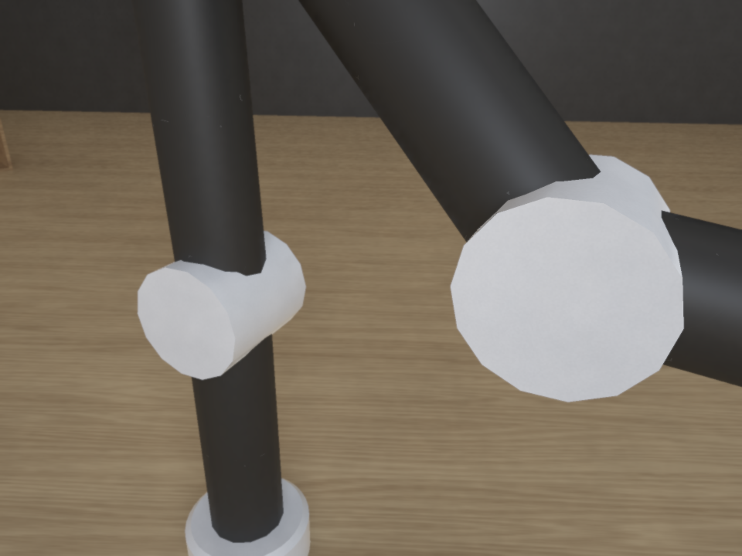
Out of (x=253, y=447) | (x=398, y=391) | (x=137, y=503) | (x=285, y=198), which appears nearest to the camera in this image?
(x=253, y=447)

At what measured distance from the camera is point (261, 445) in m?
0.33

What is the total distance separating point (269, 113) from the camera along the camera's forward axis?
2483mm

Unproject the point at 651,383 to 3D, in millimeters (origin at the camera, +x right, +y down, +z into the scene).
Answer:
(297, 112, 582)

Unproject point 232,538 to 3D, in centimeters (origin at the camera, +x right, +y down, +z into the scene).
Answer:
(-8.8, 16.6, 34.8)

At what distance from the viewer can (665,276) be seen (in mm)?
140

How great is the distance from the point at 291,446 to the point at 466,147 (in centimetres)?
38.2

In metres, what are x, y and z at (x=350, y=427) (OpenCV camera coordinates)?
(-0.019, 0.139, 0.508)

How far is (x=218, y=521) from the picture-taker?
1.140 feet

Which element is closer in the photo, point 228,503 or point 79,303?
point 228,503

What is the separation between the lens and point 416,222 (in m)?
1.07

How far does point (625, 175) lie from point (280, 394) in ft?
1.44

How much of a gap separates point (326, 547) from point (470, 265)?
1.004ft

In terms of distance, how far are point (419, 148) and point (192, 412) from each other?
43.0 cm

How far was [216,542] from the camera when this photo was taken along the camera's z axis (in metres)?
0.35

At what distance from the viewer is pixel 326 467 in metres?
0.46

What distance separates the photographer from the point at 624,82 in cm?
239.2

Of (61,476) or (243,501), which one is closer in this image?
(243,501)

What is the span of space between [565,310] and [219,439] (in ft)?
0.76

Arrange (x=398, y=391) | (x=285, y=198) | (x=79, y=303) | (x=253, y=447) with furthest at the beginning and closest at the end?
(x=285, y=198), (x=79, y=303), (x=398, y=391), (x=253, y=447)

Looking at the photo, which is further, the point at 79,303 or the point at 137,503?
the point at 79,303

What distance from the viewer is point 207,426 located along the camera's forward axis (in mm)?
317

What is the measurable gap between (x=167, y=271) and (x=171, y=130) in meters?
0.07
